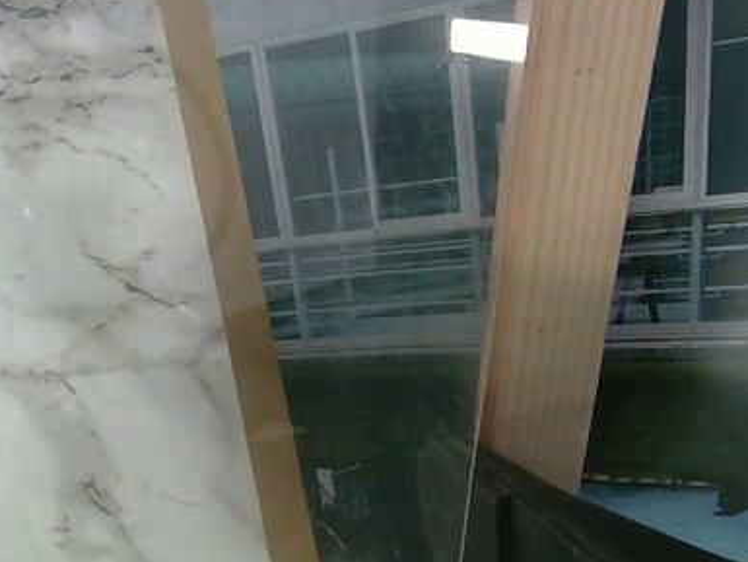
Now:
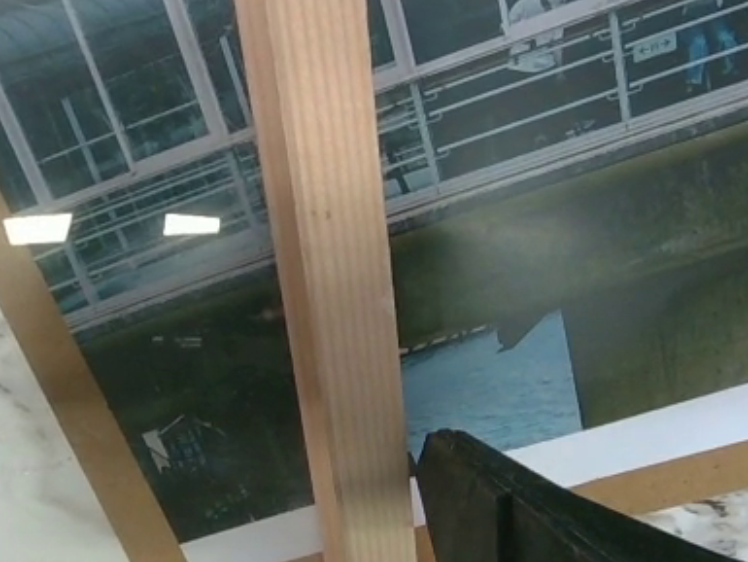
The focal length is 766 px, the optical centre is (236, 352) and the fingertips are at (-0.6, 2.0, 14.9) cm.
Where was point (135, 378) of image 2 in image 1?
[325, 415]
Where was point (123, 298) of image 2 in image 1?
[334, 342]
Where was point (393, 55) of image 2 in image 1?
[682, 179]
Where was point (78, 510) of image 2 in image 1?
[241, 514]
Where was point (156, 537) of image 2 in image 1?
out of view
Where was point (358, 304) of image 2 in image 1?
[549, 421]
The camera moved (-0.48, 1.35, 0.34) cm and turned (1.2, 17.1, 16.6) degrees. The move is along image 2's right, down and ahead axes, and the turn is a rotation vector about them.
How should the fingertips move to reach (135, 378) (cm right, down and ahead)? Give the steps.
Same point in image 1: (325, 415)
Lens distortion: small
Without the rotation = (325, 415) rotated by (-1.2, -17.1, -16.6) degrees = (115, 437)
Disparity in y = 437 − 378 = 59 px
Pixels from centre = 437 − 352 = 85 px
Depth = (focal length × move down − pixels from centre × move ahead) ÷ disparity = (766 × 1.35 − 85 × 0.34) ÷ 59 = (1034.1 − 28.9) ÷ 59 = 1005.2 ÷ 59 = 17.0 cm
Right of the camera = (x − centre x) × depth ÷ focal length = (135 − 236) × 17.0 ÷ 766 = -2.2 cm
Down from the camera = (y − centre y) × depth ÷ focal length = (378 − 352) × 17.0 ÷ 766 = 0.6 cm
From the fingertips = (right, down, depth) − fingertips = (-2.2, 0.6, 17.0) − (-0.6, 2.0, 14.9) = (-1.6, -1.4, 2.1) cm
Between the fingers? no
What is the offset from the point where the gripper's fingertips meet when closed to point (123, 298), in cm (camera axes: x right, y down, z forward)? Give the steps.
Same point in image 1: (334, 342)
Lens distortion: small
Without the rotation = (334, 342) rotated by (-1.2, -17.1, -16.6) degrees = (102, 363)
Disparity in y = 363 − 298 = 65 px
Pixels from centre = 363 − 352 = 11 px
Depth = (focal length × move down − pixels from centre × move ahead) ÷ disparity = (766 × 1.35 − 11 × 0.34) ÷ 65 = (1034.1 − 3.74) ÷ 65 = 1030.36 ÷ 65 = 15.9 cm
Right of the camera = (x − centre x) × depth ÷ focal length = (123 − 236) × 15.9 ÷ 766 = -2.3 cm
Down from the camera = (y − centre y) × depth ÷ focal length = (298 − 352) × 15.9 ÷ 766 = -1.1 cm
From the fingertips = (right, down, depth) − fingertips = (-2.3, -1.1, 15.9) − (-0.6, 2.0, 14.9) = (-1.7, -3.1, 1.0) cm
Between the fingers? no
